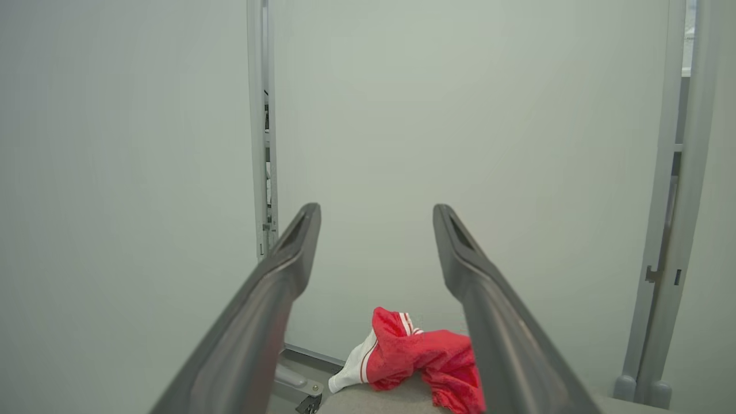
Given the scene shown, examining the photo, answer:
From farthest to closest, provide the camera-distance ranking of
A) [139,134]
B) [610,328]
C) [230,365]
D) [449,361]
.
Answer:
[139,134] > [610,328] > [449,361] > [230,365]

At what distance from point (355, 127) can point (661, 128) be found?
67.2 cm

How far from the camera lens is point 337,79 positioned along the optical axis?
77.3 cm

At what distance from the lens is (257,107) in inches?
30.00

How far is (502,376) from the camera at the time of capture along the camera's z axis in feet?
0.19

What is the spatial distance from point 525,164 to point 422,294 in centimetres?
42.3

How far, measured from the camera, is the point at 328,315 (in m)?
0.89

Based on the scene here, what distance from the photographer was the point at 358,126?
76.8cm

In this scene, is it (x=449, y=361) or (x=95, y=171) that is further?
(x=95, y=171)

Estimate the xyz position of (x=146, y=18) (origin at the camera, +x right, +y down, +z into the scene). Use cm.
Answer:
(-62.7, -50.9, 75.7)

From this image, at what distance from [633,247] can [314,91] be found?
34.08 inches

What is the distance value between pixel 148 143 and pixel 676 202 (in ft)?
4.27

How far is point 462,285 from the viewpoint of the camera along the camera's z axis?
0.08 meters

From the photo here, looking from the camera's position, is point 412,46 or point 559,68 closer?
point 559,68

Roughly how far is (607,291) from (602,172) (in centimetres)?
26.7

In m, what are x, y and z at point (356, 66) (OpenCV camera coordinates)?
(-0.029, -0.354, 0.749)

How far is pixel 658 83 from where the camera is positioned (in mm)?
527

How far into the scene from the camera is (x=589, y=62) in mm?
565

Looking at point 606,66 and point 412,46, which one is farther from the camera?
point 412,46

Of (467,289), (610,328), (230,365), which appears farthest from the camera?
(610,328)

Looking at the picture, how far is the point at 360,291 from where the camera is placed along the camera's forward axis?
0.83 meters

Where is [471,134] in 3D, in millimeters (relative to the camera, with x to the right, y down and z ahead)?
(248, -152, 667)

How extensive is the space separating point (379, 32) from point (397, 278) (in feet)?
2.17
